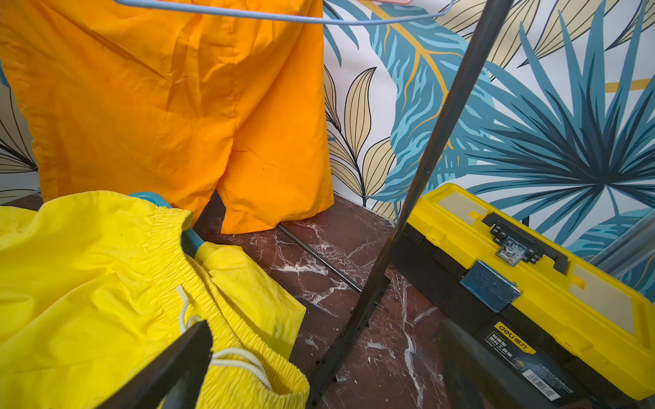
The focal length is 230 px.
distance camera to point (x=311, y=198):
52.6cm.
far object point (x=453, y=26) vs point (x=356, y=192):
Point (x=356, y=192).
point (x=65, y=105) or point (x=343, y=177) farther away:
Point (x=343, y=177).
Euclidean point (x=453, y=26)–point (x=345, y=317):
58.5cm.
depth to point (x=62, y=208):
29.4cm.
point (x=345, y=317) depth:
42.4cm.
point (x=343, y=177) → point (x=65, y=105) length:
62.1cm.
